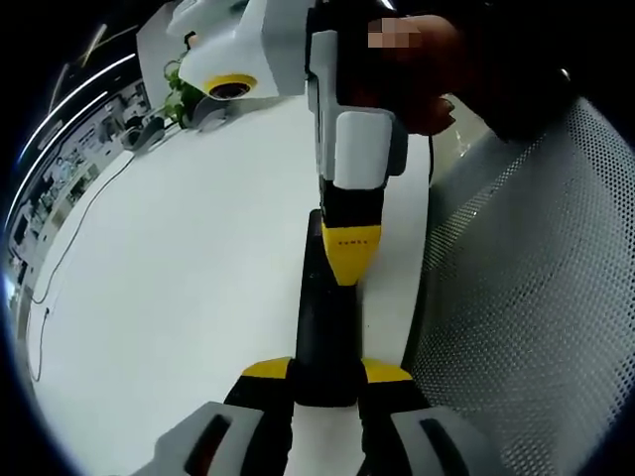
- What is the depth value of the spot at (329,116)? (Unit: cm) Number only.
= 6.4
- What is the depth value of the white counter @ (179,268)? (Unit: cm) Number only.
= 16.2
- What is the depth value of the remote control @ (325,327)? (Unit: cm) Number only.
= 12.4
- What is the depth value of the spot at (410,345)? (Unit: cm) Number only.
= 13.0
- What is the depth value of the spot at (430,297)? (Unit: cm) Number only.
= 14.4
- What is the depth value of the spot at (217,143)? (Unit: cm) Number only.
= 31.1
